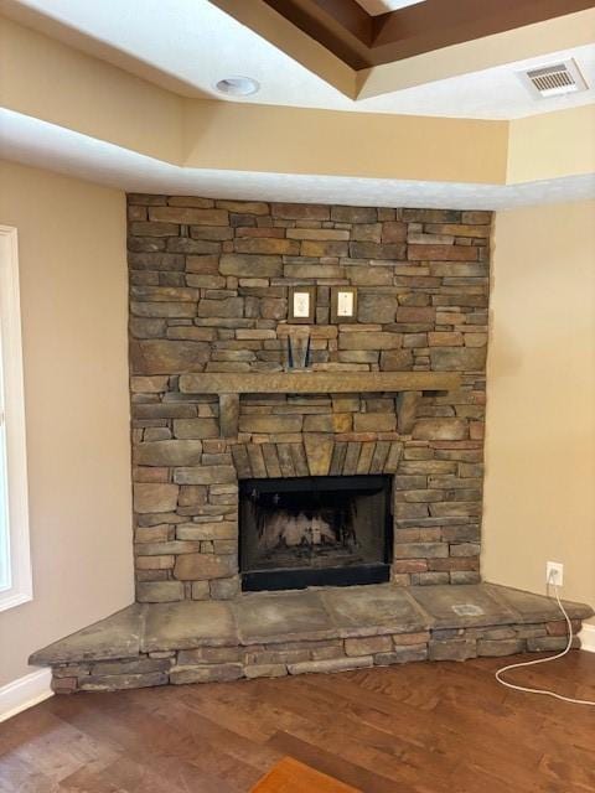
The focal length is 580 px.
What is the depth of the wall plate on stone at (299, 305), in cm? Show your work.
Endpoints: (301, 286), (301, 323)
Physical span: about 18.5 cm
Span in pixels = 323 - 286 = 37 px
Depth = focal length * physical span / span in pixels = 580 * 18.5 / 37 = 290.0 cm
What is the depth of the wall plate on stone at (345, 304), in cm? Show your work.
Endpoints: (344, 286), (344, 322)
Physical span: about 17.9 cm
Span in pixels = 322 - 286 = 36 px
Depth = focal length * physical span / span in pixels = 580 * 17.9 / 36 = 288.4 cm
